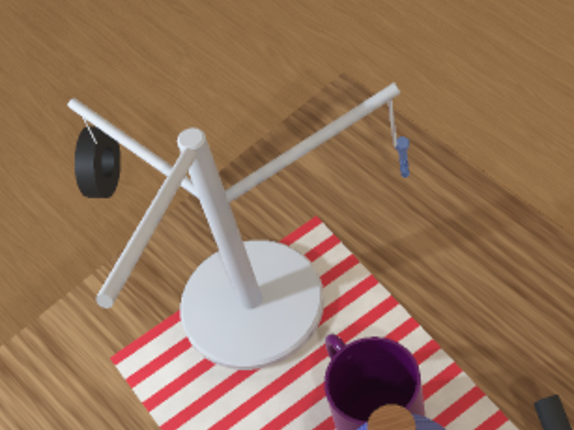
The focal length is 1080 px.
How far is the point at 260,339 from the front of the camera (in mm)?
1046

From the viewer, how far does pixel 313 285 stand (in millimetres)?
1071

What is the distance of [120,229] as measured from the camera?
195.7 cm

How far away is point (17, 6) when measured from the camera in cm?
232.6

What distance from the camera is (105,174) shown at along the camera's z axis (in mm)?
1073

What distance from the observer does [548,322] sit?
1025 millimetres
